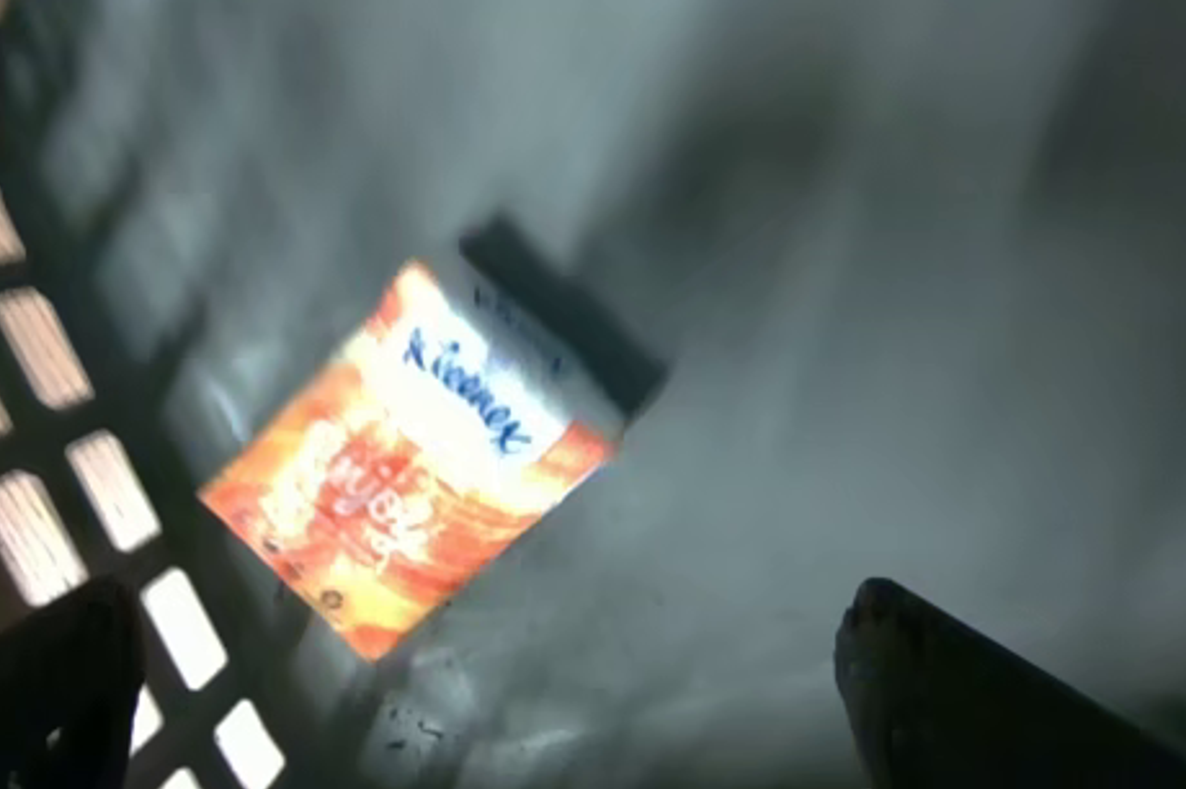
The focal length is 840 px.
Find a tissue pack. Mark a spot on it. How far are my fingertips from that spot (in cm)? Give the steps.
Where the fingertips would meet: pixel (478, 625), depth ≈ 9.5 cm
Tissue pack: pixel (406, 483), depth ≈ 16.6 cm
Ahead = object depth − fingertip depth = 16.6 − 9.5 = 7.1 cm
Right of the fingertips ≈ -1.5 cm
Down from the fingertips ≈ -0.3 cm
Straight-line distance = √(ahead² + right² + down²) = √(7.1² + (-1.5)² + (-0.3)²) = 7.3 cm
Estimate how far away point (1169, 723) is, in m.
0.15
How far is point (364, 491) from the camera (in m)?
0.17
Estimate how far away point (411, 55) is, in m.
0.18
